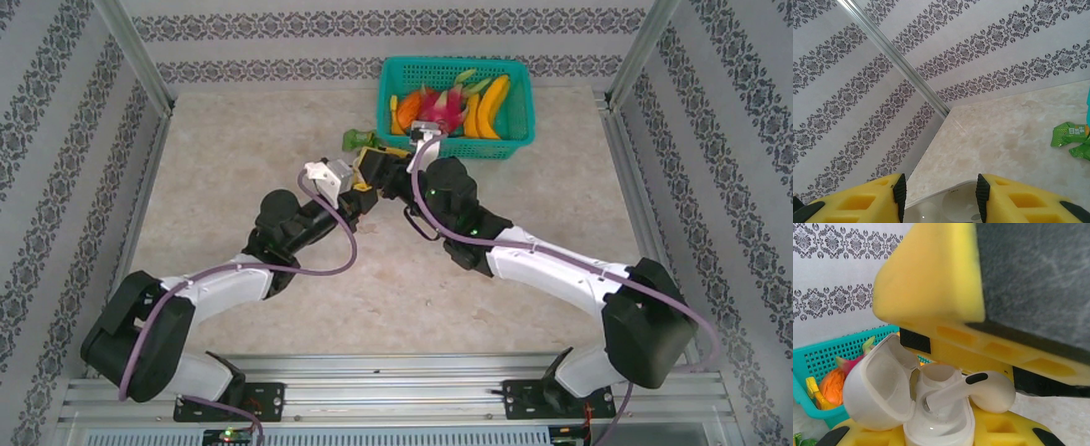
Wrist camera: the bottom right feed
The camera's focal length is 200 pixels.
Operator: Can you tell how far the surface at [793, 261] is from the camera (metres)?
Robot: Roughly 0.398 m.
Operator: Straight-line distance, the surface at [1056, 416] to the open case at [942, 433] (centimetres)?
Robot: Roughly 47.8 cm.
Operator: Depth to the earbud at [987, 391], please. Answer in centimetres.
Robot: Roughly 6.7 cm.
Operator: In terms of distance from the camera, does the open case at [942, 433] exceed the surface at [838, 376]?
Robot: No.
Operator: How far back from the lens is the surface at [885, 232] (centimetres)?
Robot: Roughly 54.3 cm.
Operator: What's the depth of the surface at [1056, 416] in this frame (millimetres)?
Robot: Roughly 429 mm.
